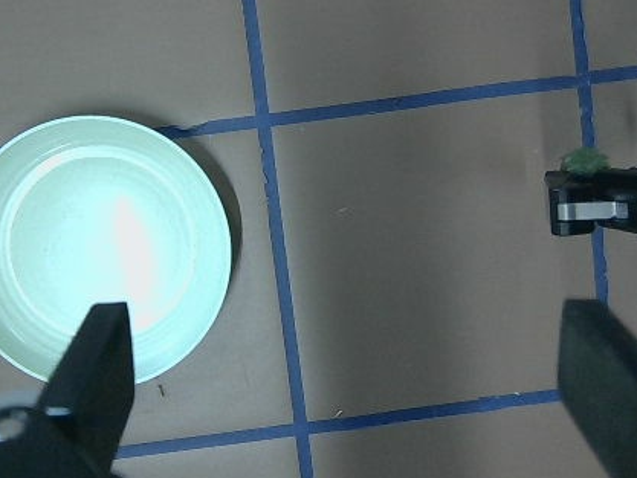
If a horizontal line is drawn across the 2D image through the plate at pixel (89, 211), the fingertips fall below it.
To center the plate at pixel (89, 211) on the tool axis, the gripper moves 0.17 metres left and 0.08 metres down.
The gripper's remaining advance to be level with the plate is 0.35 metres.
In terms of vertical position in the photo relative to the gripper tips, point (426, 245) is further up.
